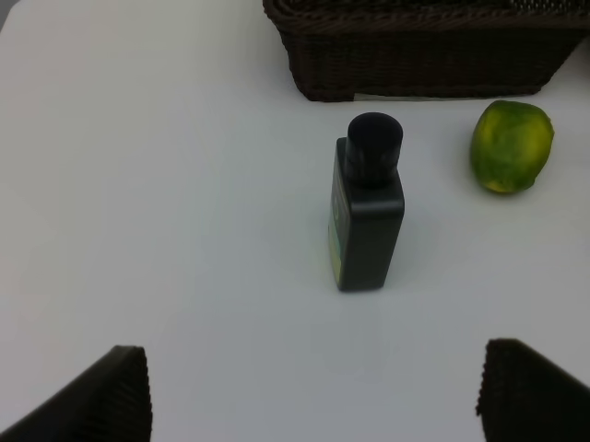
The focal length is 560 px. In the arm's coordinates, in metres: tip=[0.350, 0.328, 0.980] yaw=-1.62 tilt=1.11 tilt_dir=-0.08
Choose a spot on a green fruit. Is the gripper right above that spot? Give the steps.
Green fruit: at (511, 146)
Going straight down, the gripper lands: below the image
Gap right in the image ≈ 0.173 m
Gap up in the image ≈ 0.268 m
Image right, in the arm's axes = (cos(yaw), sin(yaw)) = (cos(-1.62), sin(-1.62)) = (-0.049, -0.999)
Image up, in the arm's axes = (-sin(yaw), cos(yaw)) = (0.999, -0.049)
Move = gap right * image right + gap up * image up = 0.173 * (-0.049, -0.999) + 0.268 * (0.999, -0.049) = (0.259, -0.186) m
Goal = tip + move = (0.350, 0.328) + (0.259, -0.186) = (0.609, 0.142) m
Length of the move = sqrt(0.259^2 + (-0.186)^2) = 0.319 m
Lined up (within 0.02 m)? 0.319 >= 0.02, so no
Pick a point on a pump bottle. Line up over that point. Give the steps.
Pump bottle: at (367, 221)
Going straight down, the gripper lands: below the image
Gap right in the image ≈ 0.048 m
Gap up in the image ≈ 0.164 m
Image right, in the arm's axes = (cos(yaw), sin(yaw)) = (cos(-1.62), sin(-1.62)) = (-0.049, -0.999)
Image up, in the arm's axes = (-sin(yaw), cos(yaw)) = (0.999, -0.049)
Move = gap right * image right + gap up * image up = 0.048 * (-0.049, -0.999) + 0.164 * (0.999, -0.049) = (0.161, -0.056) m
Goal = tip + move = (0.350, 0.328) + (0.161, -0.056) = (0.511, 0.272) m
Length of the move = sqrt(0.161^2 + (-0.056)^2) = 0.170 m
Lined up already (within 0.02 m)? 0.170 >= 0.02, so no
